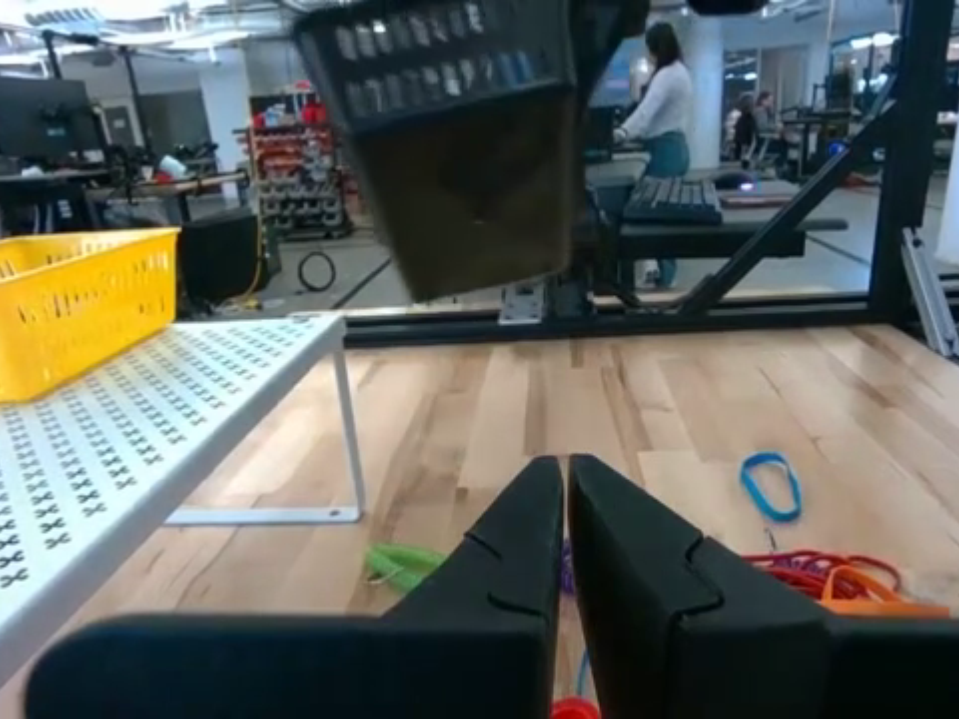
Operator: If the camera pans steadily, which direction, right or left, keeps the white rack seen at <18, 492> in view the longest?
Robot: left
Operator: Turn this picture through a full turn: is the white rack seen at <18, 492> then on the left or right of it?
Robot: left
